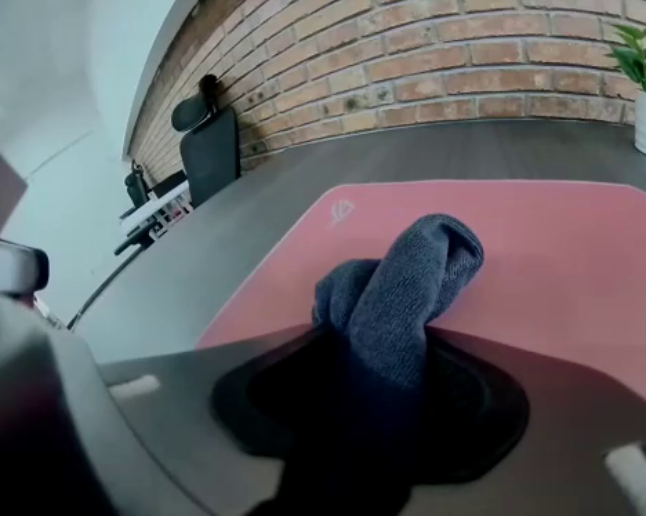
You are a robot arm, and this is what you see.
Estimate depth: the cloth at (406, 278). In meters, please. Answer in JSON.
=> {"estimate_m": 0.084}
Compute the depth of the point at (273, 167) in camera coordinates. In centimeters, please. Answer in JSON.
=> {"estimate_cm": 53.3}
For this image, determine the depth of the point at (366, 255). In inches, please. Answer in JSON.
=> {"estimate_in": 6.7}
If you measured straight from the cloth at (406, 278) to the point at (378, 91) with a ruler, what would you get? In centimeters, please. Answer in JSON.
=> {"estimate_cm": 53.5}
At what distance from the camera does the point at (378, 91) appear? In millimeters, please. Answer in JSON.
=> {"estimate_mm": 403}
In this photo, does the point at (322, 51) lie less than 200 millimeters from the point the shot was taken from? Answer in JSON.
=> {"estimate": false}
